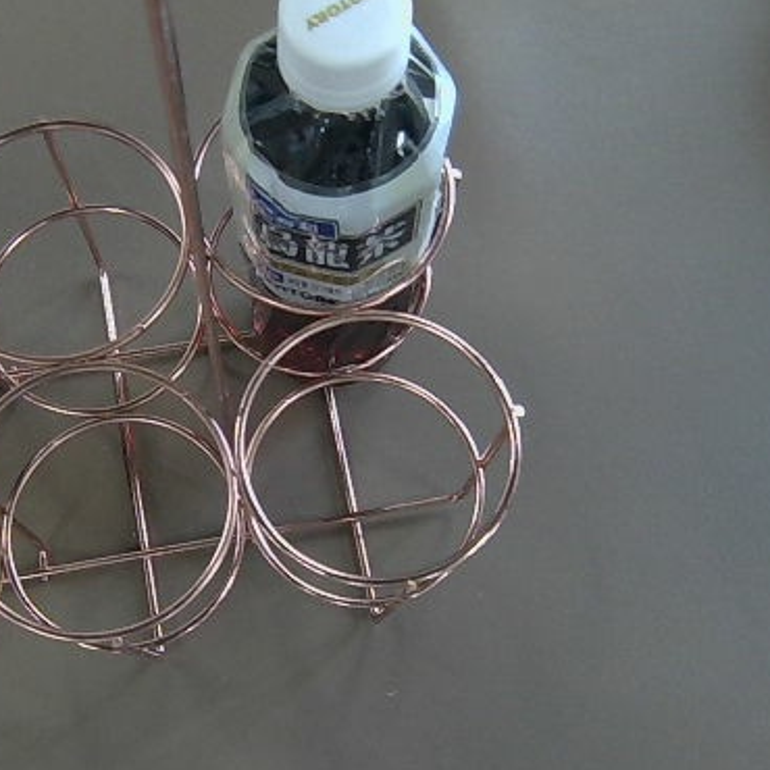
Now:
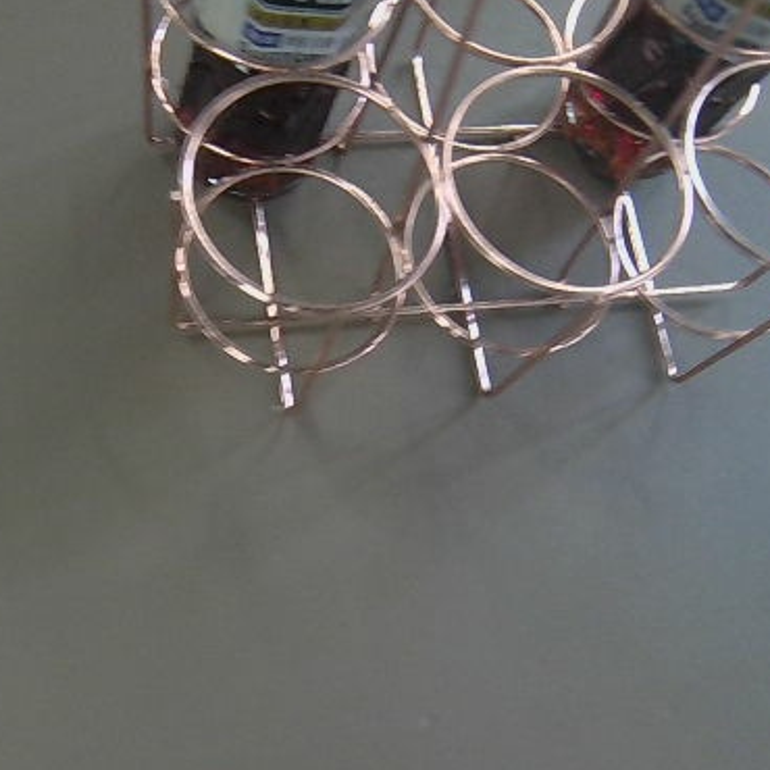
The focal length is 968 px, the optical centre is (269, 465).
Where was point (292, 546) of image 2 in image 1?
out of view
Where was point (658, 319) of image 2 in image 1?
[361, 547]
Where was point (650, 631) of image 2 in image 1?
out of view
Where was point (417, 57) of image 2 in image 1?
[99, 274]
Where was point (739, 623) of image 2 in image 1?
out of view
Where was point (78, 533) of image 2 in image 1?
out of view
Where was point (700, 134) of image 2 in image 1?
[363, 356]
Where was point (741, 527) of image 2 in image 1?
out of view
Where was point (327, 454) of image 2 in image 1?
out of view
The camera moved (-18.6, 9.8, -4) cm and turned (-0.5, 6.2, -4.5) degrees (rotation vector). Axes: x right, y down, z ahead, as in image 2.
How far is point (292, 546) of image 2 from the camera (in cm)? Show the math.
Same point in image 1: out of view, so can't triangulate
Depth ≈ 39.7 cm
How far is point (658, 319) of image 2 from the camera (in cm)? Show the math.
Same point in image 1: (361, 547)
Lens distortion: small
Without the rotation = (361, 547) rotated by (0.5, -6.2, 4.5) degrees = (250, 541)
Disparity in x = 250 − 658 = -408 px
Pixels from centre = 250 − 269 = -19 px
Depth = (focal length × move right − pixels from centre × move ahead) / disparity = (968 × (-18.6) − (-19) × (-4)) / (-408) = (-18004.8 − 76) / (-408) = -18080.8 / (-408) = 44.3 cm
